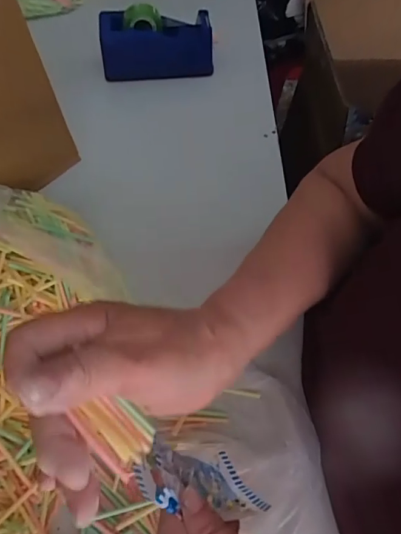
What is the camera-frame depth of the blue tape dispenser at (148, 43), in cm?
58.4
